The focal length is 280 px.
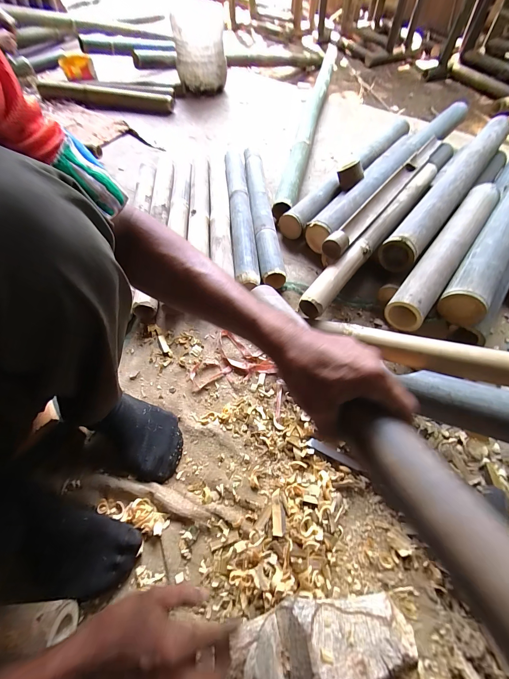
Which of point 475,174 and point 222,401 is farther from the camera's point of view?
point 475,174

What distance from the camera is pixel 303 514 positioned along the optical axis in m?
0.456

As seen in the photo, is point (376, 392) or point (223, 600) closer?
point (376, 392)

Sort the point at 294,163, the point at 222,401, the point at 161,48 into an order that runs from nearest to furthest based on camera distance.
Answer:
the point at 222,401, the point at 294,163, the point at 161,48

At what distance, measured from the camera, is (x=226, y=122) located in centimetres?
118.6

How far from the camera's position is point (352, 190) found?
729 mm

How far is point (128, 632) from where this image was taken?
284 millimetres

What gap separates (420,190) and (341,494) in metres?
0.777

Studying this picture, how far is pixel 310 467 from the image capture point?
0.502 m

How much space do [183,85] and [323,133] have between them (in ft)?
2.243

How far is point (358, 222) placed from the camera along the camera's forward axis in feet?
2.162

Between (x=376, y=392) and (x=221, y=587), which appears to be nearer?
(x=376, y=392)

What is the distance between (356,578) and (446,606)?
125mm

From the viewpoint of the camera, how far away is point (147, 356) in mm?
621

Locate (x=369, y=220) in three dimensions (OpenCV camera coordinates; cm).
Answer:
(27.8, -28.8, 67.4)

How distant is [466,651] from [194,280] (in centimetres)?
59.0

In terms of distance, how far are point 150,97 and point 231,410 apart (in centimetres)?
145.6

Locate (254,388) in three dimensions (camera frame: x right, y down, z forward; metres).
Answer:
(0.000, 0.101, 0.576)

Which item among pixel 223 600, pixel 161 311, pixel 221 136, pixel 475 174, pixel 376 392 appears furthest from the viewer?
pixel 221 136

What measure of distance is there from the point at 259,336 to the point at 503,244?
624 mm

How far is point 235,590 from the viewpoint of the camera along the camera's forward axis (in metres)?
0.415

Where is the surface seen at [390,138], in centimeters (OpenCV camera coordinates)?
(49.3, -72.9, 101.2)

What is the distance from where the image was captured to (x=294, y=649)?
35.0 centimetres
